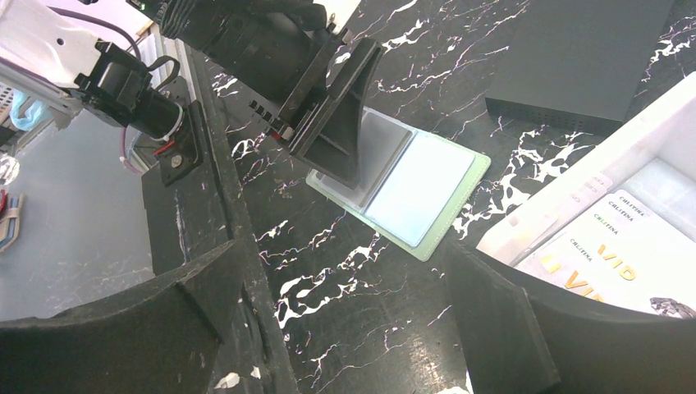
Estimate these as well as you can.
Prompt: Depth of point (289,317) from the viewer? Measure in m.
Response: 0.339

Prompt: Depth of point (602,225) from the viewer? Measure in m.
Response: 0.245

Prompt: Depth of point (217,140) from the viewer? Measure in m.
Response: 0.481

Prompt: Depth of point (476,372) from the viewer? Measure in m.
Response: 0.113

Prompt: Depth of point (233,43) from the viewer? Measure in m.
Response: 0.226

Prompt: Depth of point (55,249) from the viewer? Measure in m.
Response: 0.575

